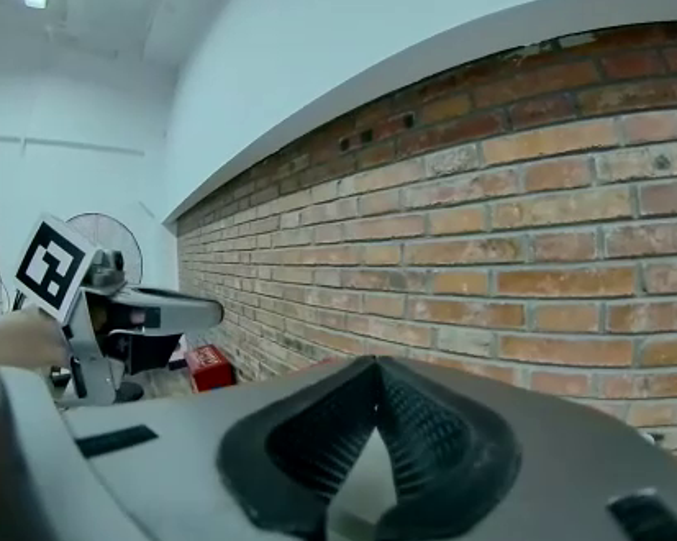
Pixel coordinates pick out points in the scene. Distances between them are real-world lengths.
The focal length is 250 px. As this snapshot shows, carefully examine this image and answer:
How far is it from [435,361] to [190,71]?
2.35 meters

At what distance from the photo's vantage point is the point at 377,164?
0.52 metres

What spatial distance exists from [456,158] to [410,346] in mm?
396

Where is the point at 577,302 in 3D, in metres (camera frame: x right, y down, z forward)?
(0.360, 0.066, 0.279)

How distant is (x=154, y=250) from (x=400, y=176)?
2.44m

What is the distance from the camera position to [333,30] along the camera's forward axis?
387 millimetres

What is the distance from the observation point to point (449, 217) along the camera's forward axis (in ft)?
1.37

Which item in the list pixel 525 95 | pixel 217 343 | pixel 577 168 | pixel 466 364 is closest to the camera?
pixel 577 168

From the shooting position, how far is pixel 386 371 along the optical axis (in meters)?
0.10

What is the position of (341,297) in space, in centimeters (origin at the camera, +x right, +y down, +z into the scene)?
(0.8, 7.0, 64.6)

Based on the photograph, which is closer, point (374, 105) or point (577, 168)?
point (577, 168)

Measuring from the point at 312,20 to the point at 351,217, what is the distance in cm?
52.0

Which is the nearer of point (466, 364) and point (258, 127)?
point (466, 364)

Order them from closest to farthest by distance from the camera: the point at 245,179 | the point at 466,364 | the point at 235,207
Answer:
the point at 466,364
the point at 245,179
the point at 235,207

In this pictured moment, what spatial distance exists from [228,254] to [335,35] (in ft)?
3.40

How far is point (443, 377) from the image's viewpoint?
0.302ft

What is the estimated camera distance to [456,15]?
0.22 m

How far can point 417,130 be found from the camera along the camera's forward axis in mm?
437

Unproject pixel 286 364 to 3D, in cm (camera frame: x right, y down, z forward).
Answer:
(-19.0, 33.7, 88.9)

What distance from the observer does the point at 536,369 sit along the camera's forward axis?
33.4 centimetres

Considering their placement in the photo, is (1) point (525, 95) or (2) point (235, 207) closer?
(1) point (525, 95)

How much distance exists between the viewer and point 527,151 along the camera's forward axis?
0.30 metres

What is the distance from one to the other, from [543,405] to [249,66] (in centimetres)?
103.2
